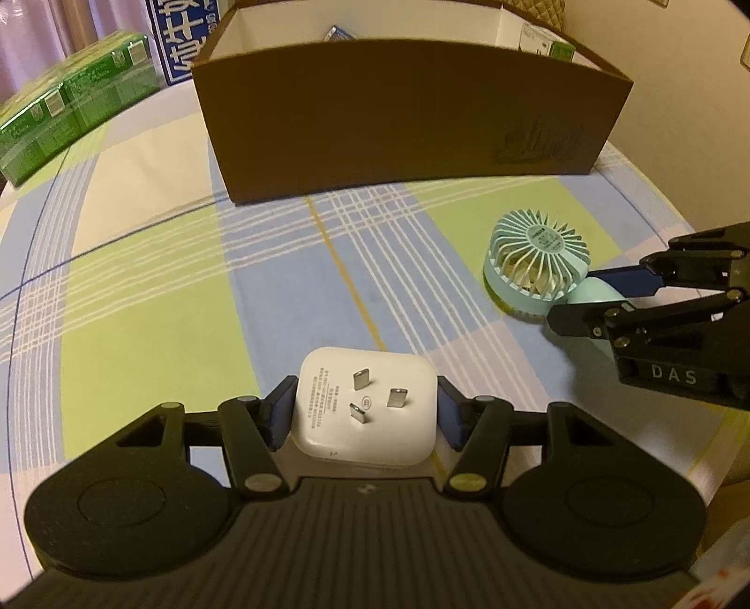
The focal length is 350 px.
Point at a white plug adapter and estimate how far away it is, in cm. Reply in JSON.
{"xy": [352, 413], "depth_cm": 12.8}
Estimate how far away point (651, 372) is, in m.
0.099
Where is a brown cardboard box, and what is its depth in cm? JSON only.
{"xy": [303, 115], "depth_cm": 19.6}
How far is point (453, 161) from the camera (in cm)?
25.4
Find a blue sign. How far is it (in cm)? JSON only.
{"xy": [183, 24], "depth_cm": 30.8}
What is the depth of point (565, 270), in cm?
16.9
